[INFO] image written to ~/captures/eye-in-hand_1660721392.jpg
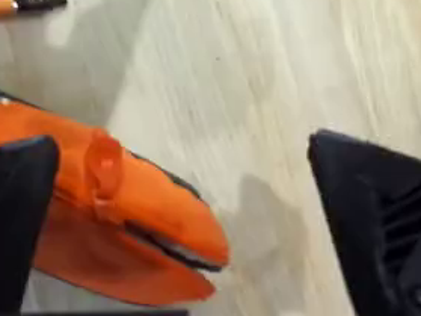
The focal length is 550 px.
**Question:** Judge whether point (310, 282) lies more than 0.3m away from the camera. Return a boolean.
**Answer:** True

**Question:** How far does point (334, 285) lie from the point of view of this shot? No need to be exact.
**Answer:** 0.39m

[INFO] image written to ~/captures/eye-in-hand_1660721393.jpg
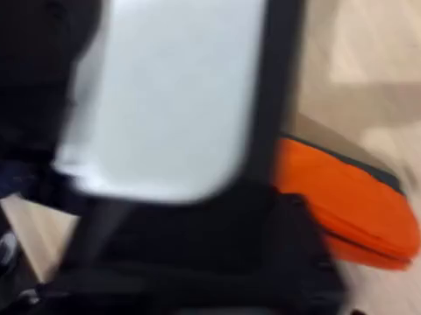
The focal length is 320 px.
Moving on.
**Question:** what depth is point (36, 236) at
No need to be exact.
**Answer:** 0.42m

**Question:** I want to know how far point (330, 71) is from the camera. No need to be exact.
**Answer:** 0.29m

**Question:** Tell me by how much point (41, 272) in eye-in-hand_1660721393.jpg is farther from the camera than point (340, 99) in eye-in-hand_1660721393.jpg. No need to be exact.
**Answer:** 0.13m

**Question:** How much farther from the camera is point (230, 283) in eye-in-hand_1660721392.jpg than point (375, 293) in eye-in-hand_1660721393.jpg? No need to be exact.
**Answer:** 0.06m

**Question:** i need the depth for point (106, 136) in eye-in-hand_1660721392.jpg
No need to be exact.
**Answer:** 0.28m

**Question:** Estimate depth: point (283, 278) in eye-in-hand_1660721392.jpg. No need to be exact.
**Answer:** 0.38m

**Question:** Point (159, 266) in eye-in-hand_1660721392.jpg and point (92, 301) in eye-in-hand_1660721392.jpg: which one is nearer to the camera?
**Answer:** Point (159, 266) in eye-in-hand_1660721392.jpg

